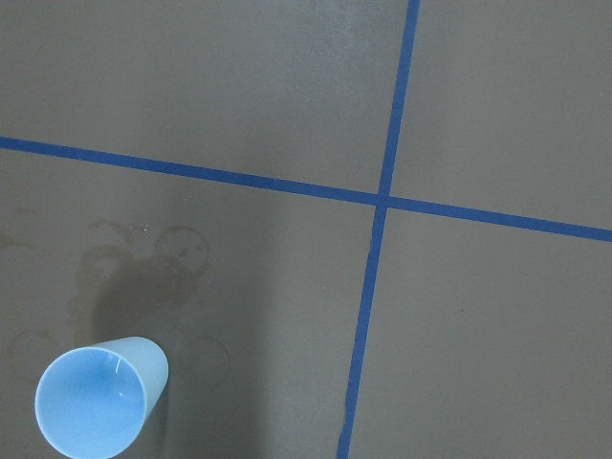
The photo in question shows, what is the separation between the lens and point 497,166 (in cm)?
38.4

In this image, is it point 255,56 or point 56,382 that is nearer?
point 56,382

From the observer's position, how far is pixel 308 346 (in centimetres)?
37.9

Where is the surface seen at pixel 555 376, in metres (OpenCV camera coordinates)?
(0.215, 0.128, 0.380)

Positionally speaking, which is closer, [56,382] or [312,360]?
[56,382]

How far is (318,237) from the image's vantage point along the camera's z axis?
0.381m

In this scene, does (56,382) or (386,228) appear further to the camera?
(386,228)

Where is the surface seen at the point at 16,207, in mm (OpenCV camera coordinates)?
(-251, -18, 381)

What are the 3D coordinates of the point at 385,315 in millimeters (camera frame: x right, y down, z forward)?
(69, 75, 380)

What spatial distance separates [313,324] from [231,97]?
0.688ft

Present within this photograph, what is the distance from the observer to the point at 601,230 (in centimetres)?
38.3

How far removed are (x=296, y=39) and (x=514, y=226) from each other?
0.821 feet

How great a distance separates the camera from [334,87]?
38.5 centimetres

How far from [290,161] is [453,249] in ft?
0.528

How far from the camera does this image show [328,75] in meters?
0.385

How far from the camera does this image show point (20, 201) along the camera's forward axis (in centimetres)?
38.1

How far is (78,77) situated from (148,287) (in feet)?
0.633

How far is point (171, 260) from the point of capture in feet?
1.248

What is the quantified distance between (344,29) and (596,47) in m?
0.223

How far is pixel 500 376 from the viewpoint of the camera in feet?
1.245

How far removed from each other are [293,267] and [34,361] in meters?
0.236
